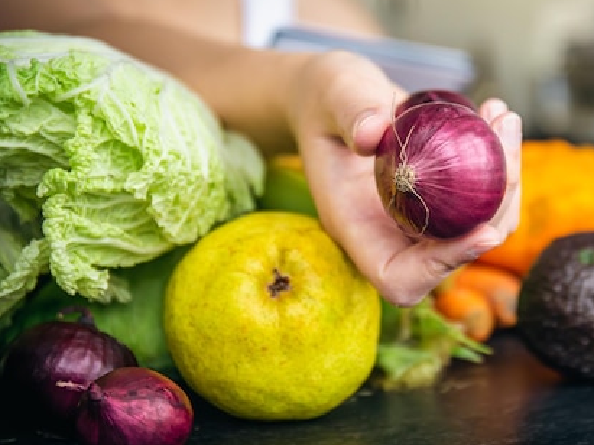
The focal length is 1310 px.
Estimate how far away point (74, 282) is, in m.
0.60
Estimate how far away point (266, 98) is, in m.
0.73
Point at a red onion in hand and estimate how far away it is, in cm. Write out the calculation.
Position in the image: (440, 169)
Edges: (429, 101), (451, 237)
Apparent span = sqrt((451 - 429)**2 + (237 - 101)**2) = 138 px
Physical span ~ 5.9 cm
Depth = focal length * physical span / apparent span = 1310 * 5.9 / 138 = 56.0 cm
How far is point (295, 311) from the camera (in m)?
0.61
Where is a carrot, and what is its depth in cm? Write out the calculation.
Position in the image: (492, 289)
Edges: (463, 266), (516, 309)
Apparent span = sqrt((516 - 463)**2 + (309 - 266)**2) = 68 px
Physical span ~ 4.3 cm
Depth = focal length * physical span / apparent span = 1310 * 4.3 / 68 = 82.8 cm
